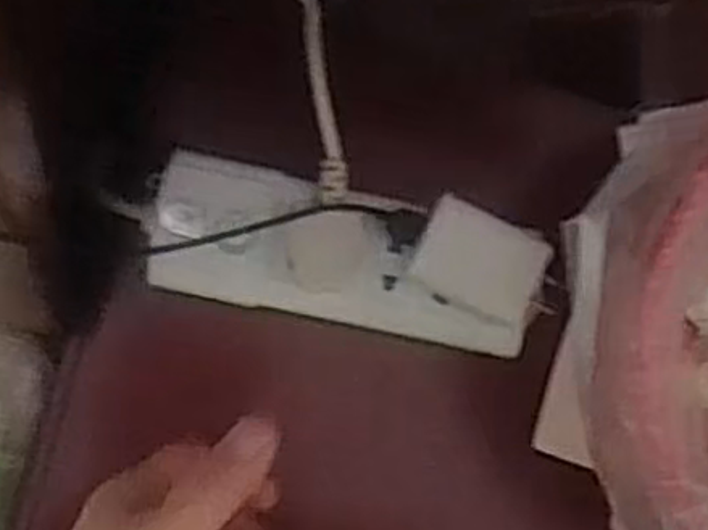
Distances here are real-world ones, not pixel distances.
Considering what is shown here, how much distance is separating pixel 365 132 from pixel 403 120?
0.021 meters

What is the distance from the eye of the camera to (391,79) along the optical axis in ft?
1.801

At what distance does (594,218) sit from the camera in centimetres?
43.0

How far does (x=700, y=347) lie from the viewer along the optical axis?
19.69 inches

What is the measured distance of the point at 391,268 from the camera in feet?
1.525

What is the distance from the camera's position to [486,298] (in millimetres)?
463

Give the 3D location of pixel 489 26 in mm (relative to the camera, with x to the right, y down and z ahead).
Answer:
(68, -118, 546)

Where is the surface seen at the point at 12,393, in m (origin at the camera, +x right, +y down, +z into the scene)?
(-0.164, 0.062, 0.509)

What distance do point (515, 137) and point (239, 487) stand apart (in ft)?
0.909

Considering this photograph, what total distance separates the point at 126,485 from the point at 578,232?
0.204m

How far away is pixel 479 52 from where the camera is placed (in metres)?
0.551

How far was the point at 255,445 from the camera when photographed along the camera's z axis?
0.373 m

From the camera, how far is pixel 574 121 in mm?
566

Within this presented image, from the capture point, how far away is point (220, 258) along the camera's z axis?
454mm

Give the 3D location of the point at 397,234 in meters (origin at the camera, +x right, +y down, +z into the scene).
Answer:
(0.019, -0.013, 0.472)
